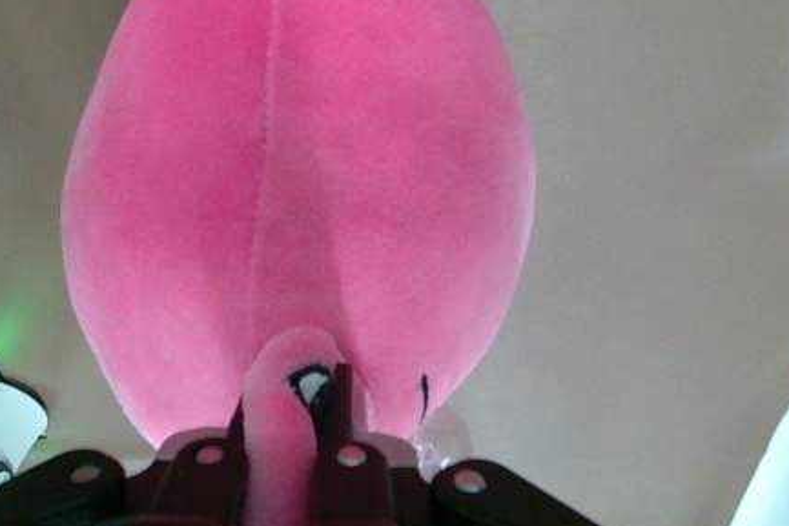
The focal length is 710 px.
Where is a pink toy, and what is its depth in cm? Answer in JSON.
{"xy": [299, 182], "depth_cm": 15.9}
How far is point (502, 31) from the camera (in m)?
0.55
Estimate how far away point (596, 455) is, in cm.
93.9
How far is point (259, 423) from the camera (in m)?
0.13
